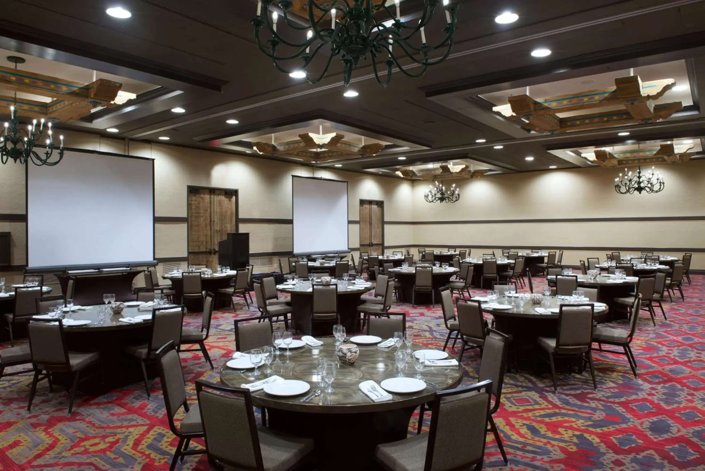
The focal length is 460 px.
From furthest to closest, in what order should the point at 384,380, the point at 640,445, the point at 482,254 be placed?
the point at 482,254 > the point at 640,445 > the point at 384,380

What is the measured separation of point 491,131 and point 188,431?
29.6ft

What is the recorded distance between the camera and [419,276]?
9.18m

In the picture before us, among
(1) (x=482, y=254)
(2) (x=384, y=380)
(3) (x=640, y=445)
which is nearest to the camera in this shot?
(2) (x=384, y=380)

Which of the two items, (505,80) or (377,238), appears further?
(377,238)

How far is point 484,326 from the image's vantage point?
4695 millimetres

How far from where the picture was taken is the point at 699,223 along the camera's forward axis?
14.2m

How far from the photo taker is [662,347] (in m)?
6.13

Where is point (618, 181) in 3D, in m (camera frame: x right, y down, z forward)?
(8.68, -1.75, 15.04)

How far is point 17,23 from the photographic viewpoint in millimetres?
4730

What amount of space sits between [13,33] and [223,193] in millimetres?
7799

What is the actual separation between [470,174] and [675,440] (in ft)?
37.5

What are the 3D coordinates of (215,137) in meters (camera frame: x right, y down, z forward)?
(-3.06, -2.20, 10.28)

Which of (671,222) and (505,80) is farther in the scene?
(671,222)

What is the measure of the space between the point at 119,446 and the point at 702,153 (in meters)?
15.8

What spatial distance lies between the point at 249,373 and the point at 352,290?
11.9ft

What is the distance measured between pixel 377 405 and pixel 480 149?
10.9 m

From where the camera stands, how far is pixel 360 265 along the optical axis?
12055 mm

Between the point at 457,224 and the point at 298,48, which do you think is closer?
the point at 298,48

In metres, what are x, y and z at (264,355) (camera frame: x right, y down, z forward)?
(-0.58, 0.79, 3.04)

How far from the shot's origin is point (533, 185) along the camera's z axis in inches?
667

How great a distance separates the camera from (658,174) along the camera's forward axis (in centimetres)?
1475

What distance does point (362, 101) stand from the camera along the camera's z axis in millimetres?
7691
